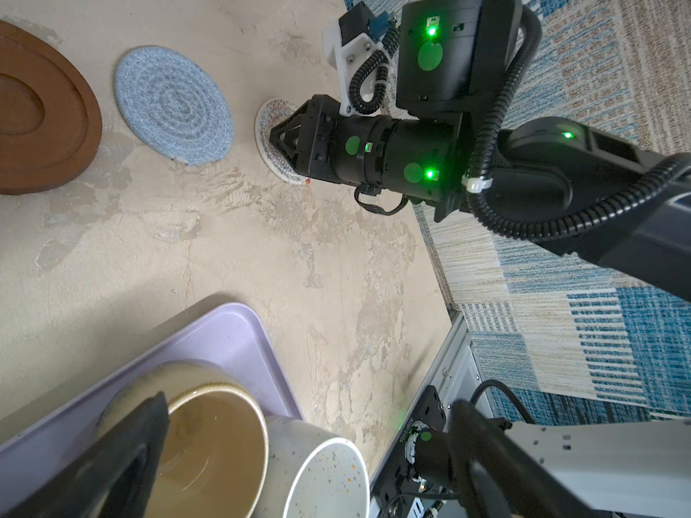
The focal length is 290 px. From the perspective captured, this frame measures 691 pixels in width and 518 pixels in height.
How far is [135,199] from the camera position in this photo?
0.718 ft

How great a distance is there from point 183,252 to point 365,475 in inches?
9.11

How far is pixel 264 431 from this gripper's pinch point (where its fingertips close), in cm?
11.3

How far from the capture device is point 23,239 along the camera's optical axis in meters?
0.165

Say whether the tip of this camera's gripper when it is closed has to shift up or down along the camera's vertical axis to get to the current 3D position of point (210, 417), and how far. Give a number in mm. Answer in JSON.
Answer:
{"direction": "down", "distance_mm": 63}

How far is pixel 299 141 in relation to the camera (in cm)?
26.0

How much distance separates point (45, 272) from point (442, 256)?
2.102 feet

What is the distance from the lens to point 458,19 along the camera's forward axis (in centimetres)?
17.5

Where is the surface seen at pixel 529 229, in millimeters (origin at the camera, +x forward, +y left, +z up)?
(187, -107, 17)

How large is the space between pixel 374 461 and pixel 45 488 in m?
0.411

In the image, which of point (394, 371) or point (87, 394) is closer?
point (87, 394)

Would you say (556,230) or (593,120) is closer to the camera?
(556,230)

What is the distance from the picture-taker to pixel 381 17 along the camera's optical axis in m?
0.253

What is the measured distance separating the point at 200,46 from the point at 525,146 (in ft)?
1.031

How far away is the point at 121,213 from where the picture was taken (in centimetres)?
21.0

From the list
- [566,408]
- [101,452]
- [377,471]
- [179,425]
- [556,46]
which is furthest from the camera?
[566,408]

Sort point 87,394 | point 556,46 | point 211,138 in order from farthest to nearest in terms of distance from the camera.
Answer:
point 556,46 > point 211,138 > point 87,394

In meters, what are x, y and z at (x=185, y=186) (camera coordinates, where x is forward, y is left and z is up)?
(0.253, 0.150, 0.064)

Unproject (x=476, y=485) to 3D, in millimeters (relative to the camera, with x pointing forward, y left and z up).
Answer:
(89, -36, -59)

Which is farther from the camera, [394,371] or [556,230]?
[394,371]

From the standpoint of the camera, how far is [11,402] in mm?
153

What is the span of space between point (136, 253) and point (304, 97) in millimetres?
298

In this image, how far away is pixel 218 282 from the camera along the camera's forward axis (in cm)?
26.5

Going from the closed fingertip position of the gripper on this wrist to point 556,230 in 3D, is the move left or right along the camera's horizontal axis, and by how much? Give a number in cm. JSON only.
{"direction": "right", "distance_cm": 13.3}

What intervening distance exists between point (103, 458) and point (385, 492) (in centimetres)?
42.4

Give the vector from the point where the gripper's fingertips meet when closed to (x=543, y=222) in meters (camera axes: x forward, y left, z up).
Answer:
(0.093, -0.128, 0.068)

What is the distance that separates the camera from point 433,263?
67.7cm
